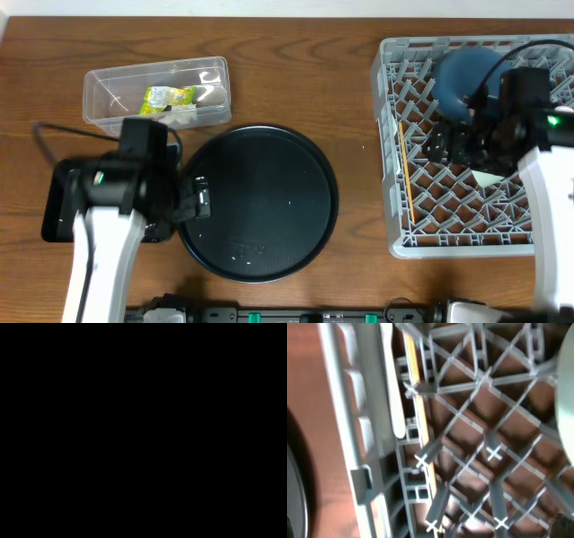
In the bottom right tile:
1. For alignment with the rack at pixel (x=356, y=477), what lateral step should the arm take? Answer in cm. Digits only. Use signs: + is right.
-5.0
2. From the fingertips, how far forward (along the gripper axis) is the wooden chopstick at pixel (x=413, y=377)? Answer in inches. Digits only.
7.5
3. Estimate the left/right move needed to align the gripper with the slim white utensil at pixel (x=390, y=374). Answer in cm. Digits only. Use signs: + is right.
-3.1
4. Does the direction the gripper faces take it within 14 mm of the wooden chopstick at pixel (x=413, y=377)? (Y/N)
N
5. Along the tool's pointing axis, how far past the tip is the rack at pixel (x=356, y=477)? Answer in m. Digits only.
0.101
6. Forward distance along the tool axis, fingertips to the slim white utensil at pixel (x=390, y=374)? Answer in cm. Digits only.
19.1
